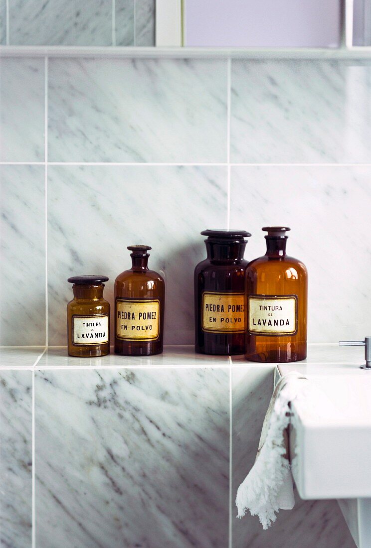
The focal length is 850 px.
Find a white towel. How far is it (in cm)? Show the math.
Pixel: (272, 457)
Edge pixels: (263, 528), (292, 371)
Span in pixels = √((292 - 263)² + (528 - 371)²) = 160 px
Physical span ≈ 25.0 cm
Depth = focal length × physical span / span in pixels = 850 × 25.0 / 160 = 132.8 cm
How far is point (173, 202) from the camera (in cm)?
167.9
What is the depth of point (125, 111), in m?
1.67
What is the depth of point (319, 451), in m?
1.21
